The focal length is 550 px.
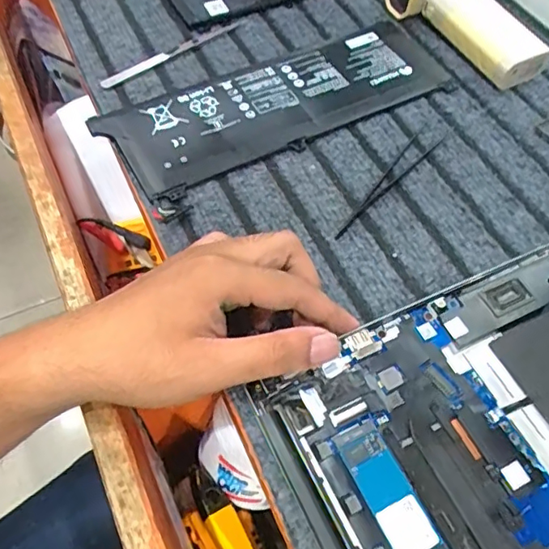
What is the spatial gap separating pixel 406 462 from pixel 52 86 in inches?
22.36

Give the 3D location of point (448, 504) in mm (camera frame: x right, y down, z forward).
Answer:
(80, 106, 252)

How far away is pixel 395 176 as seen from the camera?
0.378 metres

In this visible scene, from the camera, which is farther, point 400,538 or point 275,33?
point 275,33

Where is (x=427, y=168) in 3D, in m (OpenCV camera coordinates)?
(0.107, -0.074, 0.385)

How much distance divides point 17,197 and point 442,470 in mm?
1358

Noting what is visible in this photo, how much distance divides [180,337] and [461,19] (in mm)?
359

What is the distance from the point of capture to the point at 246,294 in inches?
10.41

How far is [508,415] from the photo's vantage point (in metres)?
0.278

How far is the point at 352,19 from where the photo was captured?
47.9cm

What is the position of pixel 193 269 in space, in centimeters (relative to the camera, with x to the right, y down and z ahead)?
(-3.9, -0.3, 26.2)

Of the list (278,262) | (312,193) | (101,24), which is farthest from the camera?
(101,24)

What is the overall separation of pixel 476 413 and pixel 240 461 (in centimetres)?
15.9

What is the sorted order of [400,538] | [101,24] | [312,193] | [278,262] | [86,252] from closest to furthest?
[400,538] → [278,262] → [312,193] → [101,24] → [86,252]

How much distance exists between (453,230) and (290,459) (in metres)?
0.184

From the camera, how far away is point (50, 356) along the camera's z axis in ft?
0.830

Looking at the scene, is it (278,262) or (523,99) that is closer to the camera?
(278,262)

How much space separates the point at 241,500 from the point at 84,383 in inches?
6.65

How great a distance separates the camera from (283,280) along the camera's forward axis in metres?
0.271

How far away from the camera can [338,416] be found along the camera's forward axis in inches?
10.75

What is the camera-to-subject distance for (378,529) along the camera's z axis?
245 mm

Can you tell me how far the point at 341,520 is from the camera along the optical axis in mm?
249
